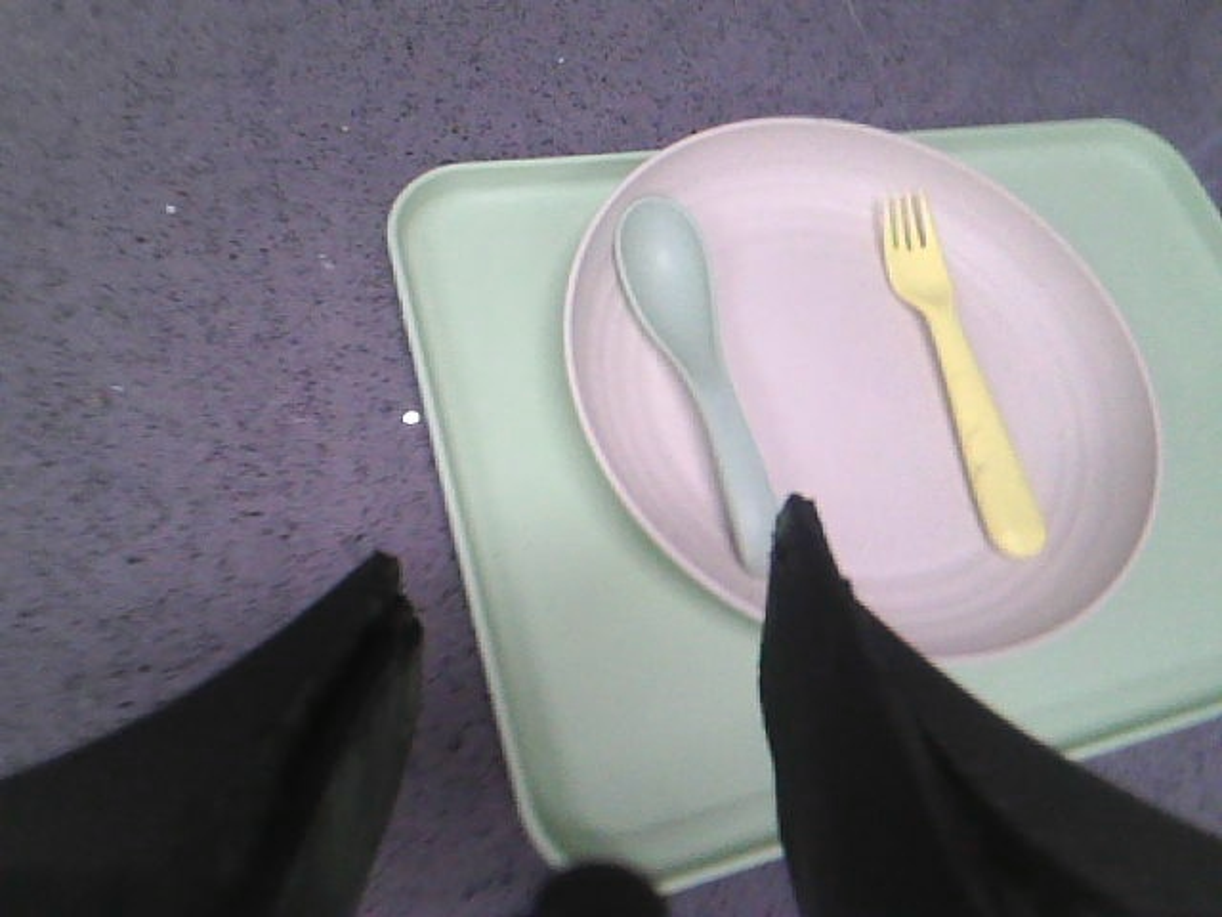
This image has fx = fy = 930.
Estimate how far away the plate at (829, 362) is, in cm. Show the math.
Physical span ≈ 22.6 cm
Edge pixels: (564, 321), (1157, 443)
Span in pixels = √((1157 − 564)² + (443 − 321)²) = 605 px
Depth = focal length × physical span / span in pixels = 930 × 22.6 / 605 = 34.7 cm
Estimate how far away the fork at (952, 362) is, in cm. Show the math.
Physical span ≈ 15.9 cm
Edge pixels: (892, 197), (1023, 556)
Span in pixels = √((1023 − 892)² + (556 − 197)²) = 382 px
Depth = focal length × physical span / span in pixels = 930 × 15.9 / 382 = 38.7 cm
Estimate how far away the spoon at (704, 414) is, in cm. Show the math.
Physical span ≈ 14.4 cm
Edge pixels: (643, 200), (750, 571)
Span in pixels = √((750 − 643)² + (571 − 200)²) = 386 px
Depth = focal length × physical span / span in pixels = 930 × 14.4 / 386 = 34.7 cm
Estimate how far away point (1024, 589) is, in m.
0.333
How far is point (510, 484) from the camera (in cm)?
32.2
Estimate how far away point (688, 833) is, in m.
0.283
